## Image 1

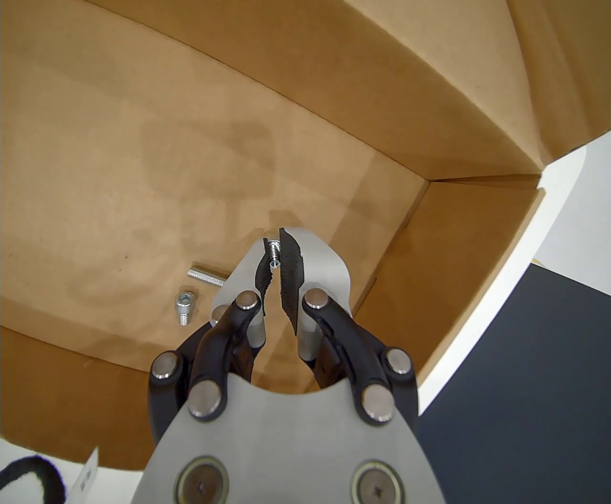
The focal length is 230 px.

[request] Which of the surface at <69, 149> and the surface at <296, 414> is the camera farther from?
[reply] surface at <69, 149>
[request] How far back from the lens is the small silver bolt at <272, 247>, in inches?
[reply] 4.9
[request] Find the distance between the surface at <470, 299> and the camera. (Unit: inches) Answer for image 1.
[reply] 3.8
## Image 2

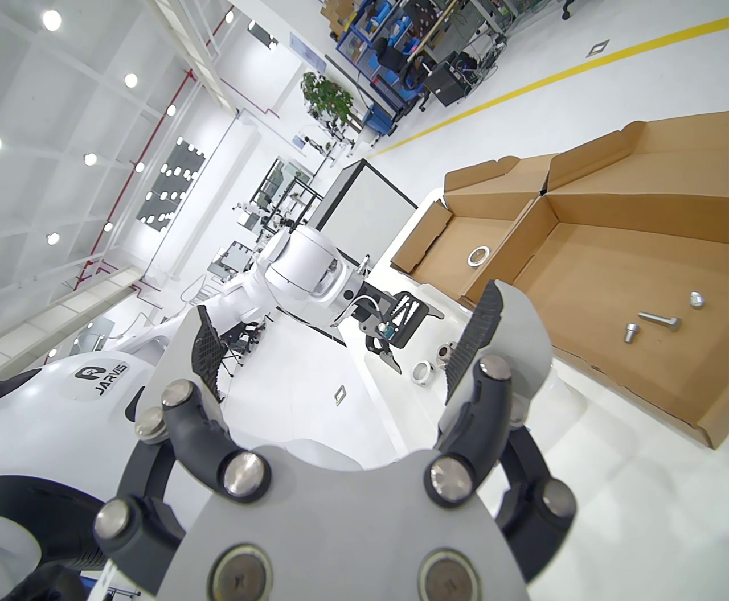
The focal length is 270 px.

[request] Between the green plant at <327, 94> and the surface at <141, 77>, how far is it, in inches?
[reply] 114.0
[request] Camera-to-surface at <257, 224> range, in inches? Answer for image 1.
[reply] 5.6
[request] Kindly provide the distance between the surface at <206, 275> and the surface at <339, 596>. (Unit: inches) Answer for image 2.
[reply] 254.6
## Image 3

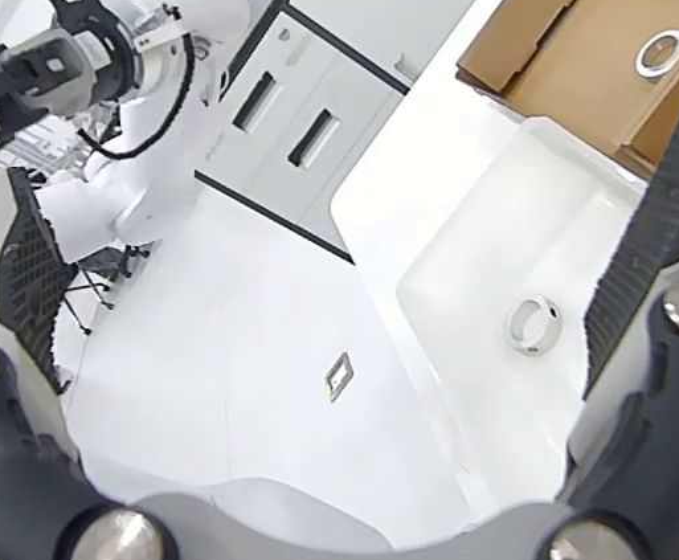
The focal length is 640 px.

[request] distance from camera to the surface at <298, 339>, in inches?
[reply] 105.0
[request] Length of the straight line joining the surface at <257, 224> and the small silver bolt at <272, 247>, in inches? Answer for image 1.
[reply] 1.0
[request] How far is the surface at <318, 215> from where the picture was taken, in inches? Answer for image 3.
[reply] 52.4
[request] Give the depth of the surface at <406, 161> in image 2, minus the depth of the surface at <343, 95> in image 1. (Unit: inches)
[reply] 149.0
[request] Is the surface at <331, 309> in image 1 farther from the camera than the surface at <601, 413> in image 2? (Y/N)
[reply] N
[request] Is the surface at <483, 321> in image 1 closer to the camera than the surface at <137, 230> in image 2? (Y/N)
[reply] Y
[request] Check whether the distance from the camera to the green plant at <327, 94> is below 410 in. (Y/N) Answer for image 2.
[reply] Y
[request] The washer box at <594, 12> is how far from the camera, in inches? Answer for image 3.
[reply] 25.5
